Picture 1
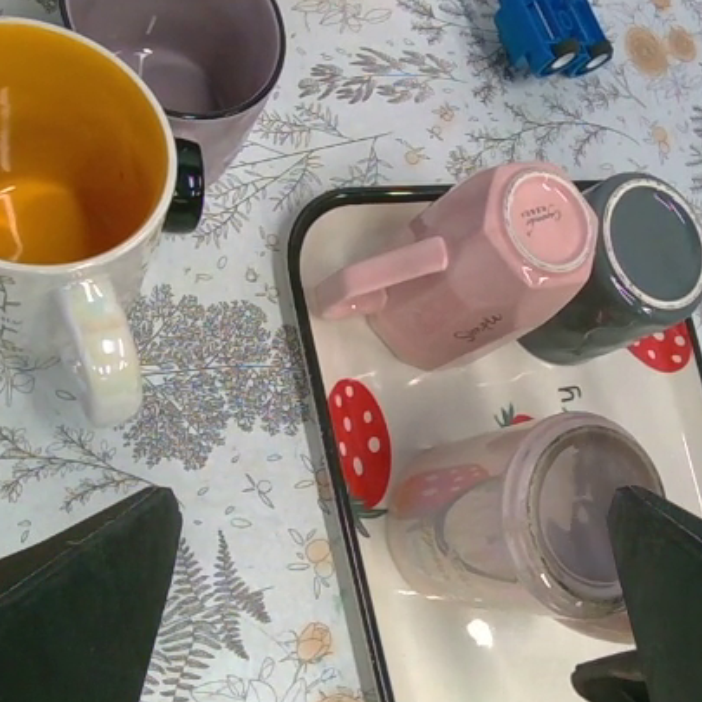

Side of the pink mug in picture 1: right.
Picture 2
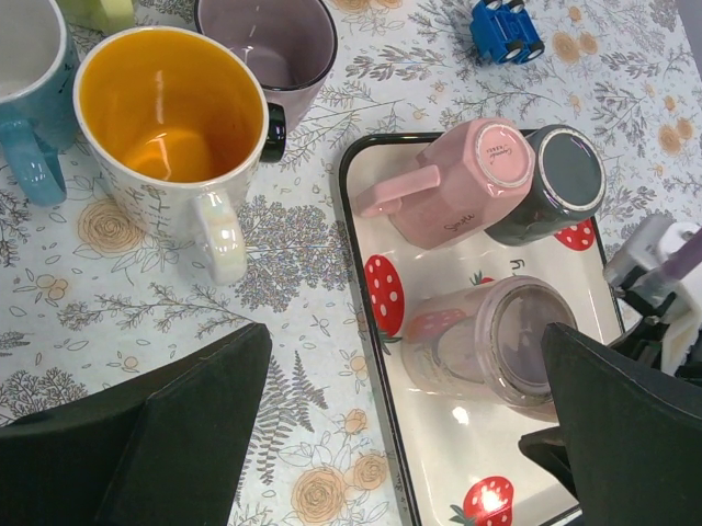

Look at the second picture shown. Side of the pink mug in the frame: right.
